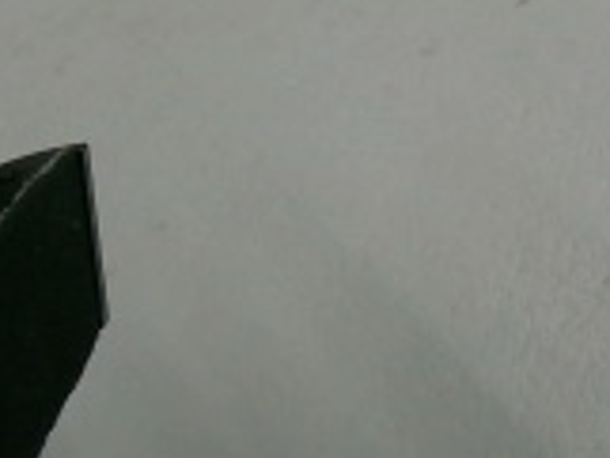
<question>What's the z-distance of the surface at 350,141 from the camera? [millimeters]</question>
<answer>181</answer>
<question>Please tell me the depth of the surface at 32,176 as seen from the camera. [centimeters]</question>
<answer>8.9</answer>
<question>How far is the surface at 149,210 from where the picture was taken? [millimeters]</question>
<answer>174</answer>
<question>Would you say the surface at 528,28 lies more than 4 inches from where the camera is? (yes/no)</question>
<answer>Yes.</answer>
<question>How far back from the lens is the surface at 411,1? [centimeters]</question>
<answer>20.7</answer>
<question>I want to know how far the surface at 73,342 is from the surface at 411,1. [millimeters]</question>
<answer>144</answer>
